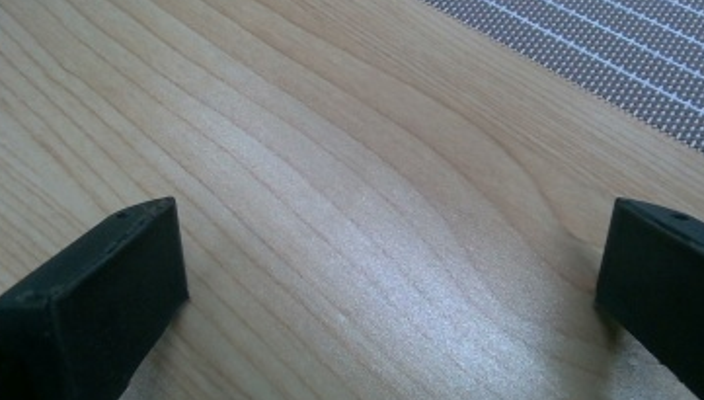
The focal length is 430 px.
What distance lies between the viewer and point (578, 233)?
0.102 metres

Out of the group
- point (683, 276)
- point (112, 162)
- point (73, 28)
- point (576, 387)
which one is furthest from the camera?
point (73, 28)

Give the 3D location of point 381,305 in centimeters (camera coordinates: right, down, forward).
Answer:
(0.7, 2.3, 9.5)

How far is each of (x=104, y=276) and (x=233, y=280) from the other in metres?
0.038

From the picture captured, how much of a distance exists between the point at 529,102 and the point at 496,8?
0.122ft

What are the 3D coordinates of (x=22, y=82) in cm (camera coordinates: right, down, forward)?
(-9.6, -3.4, 12.2)

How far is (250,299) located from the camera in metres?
0.095

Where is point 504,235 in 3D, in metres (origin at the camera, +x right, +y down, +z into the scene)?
(0.036, 0.008, 0.102)

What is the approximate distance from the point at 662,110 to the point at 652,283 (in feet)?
0.228

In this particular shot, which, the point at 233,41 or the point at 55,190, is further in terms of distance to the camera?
the point at 233,41

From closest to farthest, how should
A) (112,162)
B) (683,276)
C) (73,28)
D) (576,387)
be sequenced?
(683,276) → (576,387) → (112,162) → (73,28)

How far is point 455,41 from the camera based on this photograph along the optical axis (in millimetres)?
128

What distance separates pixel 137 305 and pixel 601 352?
92mm

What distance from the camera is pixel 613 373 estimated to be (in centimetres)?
8.9

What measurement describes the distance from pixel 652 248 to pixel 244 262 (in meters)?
0.081

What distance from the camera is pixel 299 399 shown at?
8.7 centimetres

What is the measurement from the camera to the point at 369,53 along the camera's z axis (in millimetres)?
126

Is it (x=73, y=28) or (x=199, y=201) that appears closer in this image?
(x=199, y=201)

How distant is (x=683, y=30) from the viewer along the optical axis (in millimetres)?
129

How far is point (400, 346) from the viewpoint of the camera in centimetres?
9.1

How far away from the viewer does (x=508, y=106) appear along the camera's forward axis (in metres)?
0.118

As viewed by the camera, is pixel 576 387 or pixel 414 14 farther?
pixel 414 14

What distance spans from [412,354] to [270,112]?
0.072 metres
